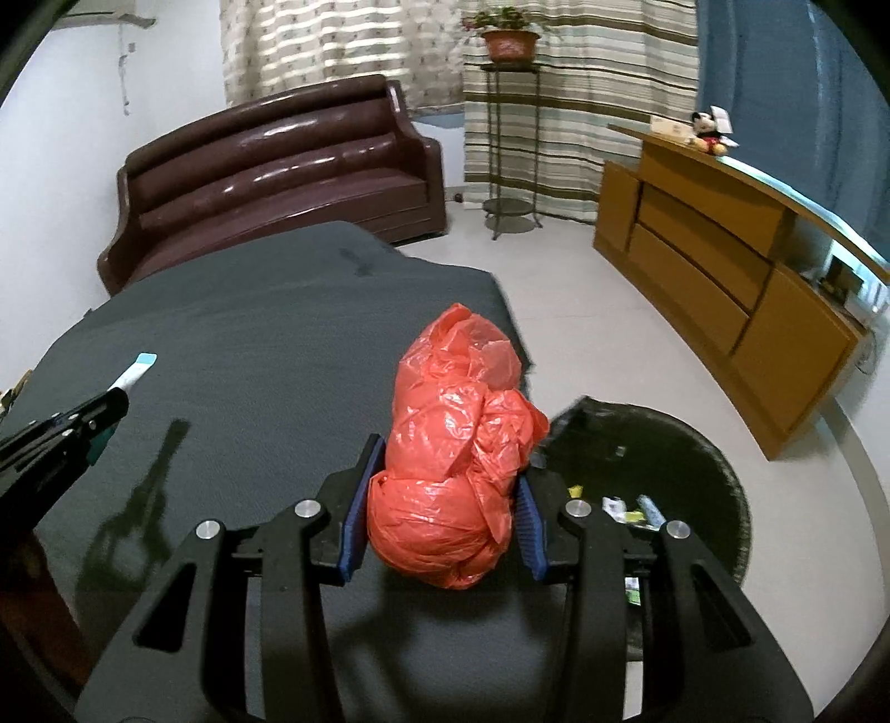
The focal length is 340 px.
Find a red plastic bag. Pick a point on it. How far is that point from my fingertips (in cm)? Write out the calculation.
Where the fingertips would meet: pixel (449, 454), depth ~ 12.9 cm
Red plastic bag: pixel (465, 430), depth ~ 8.8 cm
Forward = object depth - fingertip depth = 8.8 - 12.9 = -4.1 cm
Right of the fingertips ~ 0.4 cm
Down from the fingertips ~ -1.8 cm
Total distance = sqrt(forward**2 + right**2 + down**2) = sqrt((-4.1)**2 + 0.4**2 + (-1.8)**2) = 4.5 cm
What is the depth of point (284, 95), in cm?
134.4
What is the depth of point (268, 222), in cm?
132.0
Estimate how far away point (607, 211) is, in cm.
134.7
